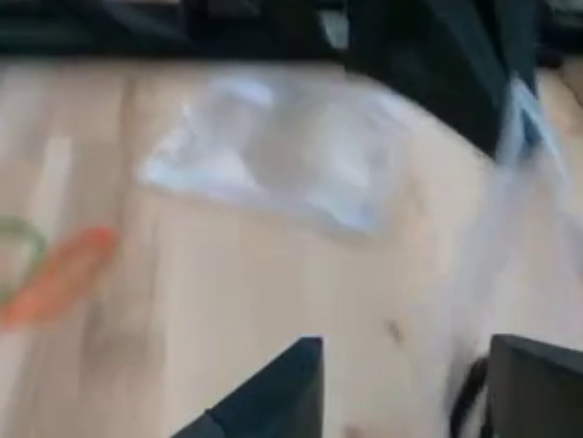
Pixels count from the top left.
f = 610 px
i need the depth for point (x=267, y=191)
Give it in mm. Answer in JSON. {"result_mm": 417}
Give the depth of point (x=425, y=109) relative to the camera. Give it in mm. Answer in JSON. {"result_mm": 203}
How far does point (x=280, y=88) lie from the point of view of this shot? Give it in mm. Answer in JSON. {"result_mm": 497}
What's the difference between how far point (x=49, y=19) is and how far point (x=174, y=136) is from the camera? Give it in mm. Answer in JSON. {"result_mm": 68}
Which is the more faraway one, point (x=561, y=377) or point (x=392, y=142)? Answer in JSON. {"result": "point (x=392, y=142)"}
